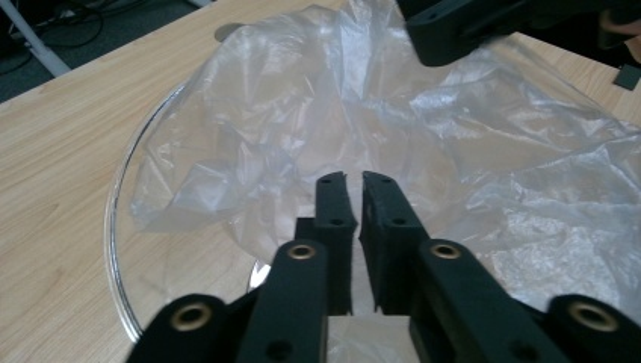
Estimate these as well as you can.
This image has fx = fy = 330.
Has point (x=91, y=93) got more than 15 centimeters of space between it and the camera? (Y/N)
Y.
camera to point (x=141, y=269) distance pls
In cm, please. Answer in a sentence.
In this image, the depth of point (x=141, y=269) is roughly 25.2 centimeters.
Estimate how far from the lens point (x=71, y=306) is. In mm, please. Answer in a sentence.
Point (x=71, y=306) has a depth from the camera of 236 millimeters.
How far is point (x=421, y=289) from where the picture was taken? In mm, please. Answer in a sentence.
Looking through the camera, point (x=421, y=289) is about 72 millimeters away.
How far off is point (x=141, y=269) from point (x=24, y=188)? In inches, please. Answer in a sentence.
Going straight from point (x=24, y=188) to point (x=141, y=269) covers 5.9 inches.
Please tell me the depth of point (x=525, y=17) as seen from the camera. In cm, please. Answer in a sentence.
The distance from the camera to point (x=525, y=17) is 11.9 centimeters.
